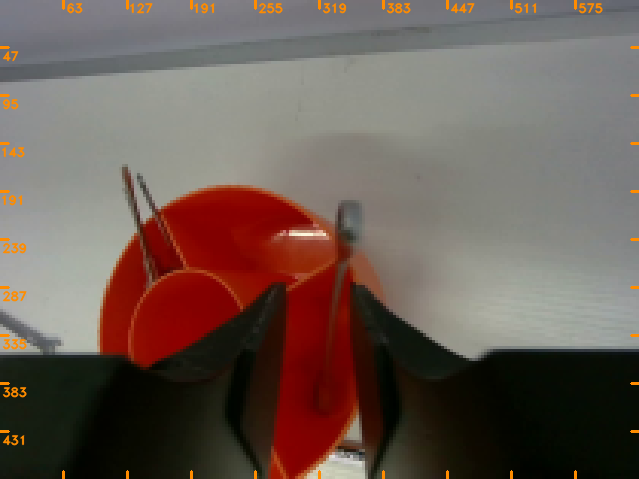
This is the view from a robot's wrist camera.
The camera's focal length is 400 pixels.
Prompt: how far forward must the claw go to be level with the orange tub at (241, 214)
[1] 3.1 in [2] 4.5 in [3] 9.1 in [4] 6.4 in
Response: [1]

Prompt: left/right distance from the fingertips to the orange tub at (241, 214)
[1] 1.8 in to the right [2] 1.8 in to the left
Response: [2]

